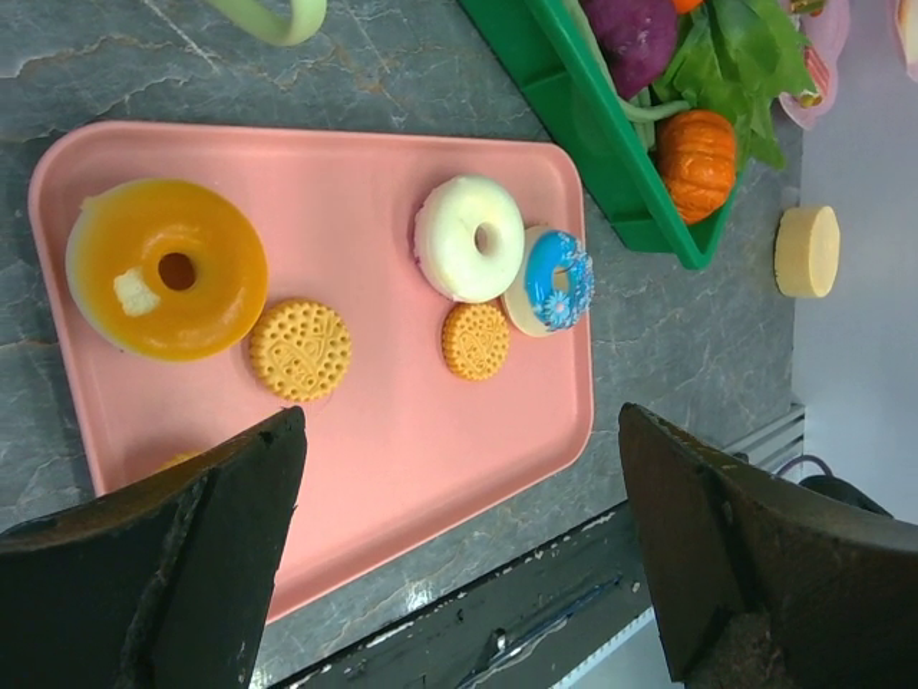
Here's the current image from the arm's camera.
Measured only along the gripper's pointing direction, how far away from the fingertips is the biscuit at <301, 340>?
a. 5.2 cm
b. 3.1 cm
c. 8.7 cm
c.
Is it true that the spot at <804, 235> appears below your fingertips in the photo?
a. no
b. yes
a.
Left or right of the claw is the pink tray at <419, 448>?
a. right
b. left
b.
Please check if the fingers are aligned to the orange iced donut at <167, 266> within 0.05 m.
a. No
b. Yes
a.
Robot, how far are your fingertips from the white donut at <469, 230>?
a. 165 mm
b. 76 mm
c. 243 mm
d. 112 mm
a.
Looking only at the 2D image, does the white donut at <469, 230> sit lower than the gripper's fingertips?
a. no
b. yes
a.
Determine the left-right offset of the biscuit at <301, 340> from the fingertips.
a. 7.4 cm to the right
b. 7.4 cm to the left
b.
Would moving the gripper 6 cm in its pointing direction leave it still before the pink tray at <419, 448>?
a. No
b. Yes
b.
